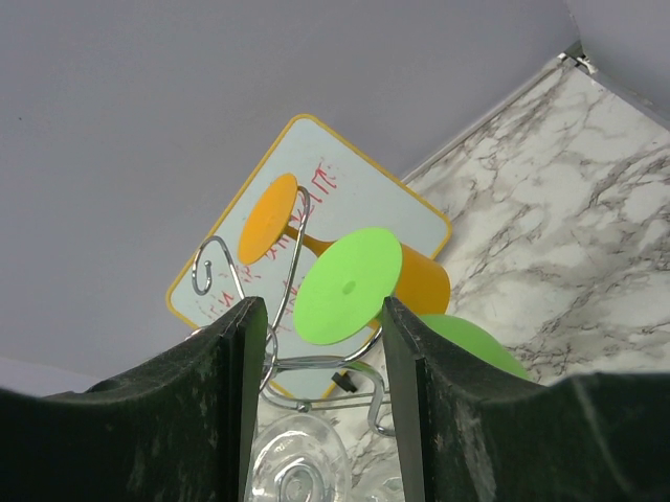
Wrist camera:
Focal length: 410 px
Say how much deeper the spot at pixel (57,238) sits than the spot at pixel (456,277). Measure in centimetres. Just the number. 9.8
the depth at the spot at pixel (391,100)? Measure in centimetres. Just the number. 64.4
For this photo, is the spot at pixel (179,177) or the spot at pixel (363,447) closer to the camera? spot at pixel (363,447)
